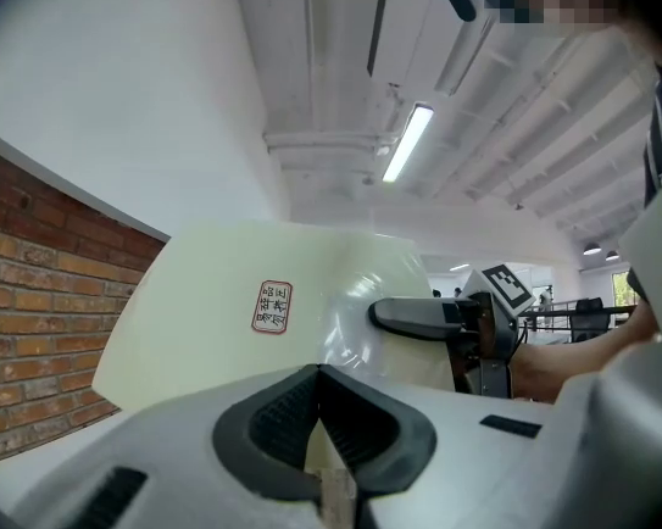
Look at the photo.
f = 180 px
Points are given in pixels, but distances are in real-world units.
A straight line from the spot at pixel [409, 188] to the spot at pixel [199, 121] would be 340 centimeters long.
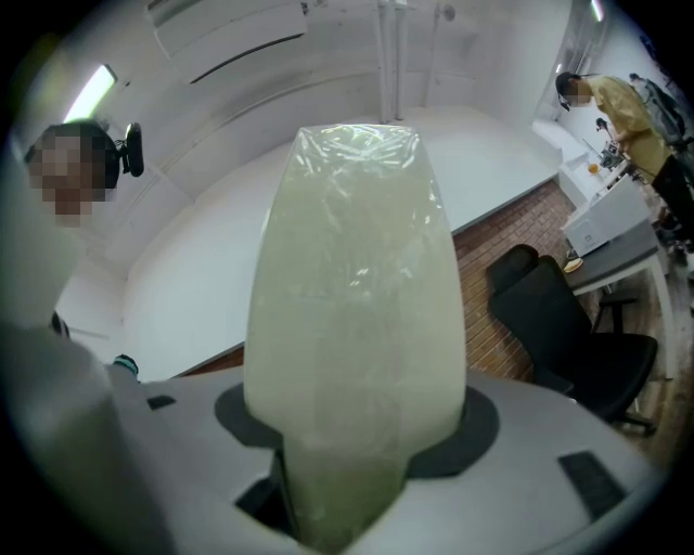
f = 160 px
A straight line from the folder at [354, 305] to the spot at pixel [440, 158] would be 151 centimeters long.
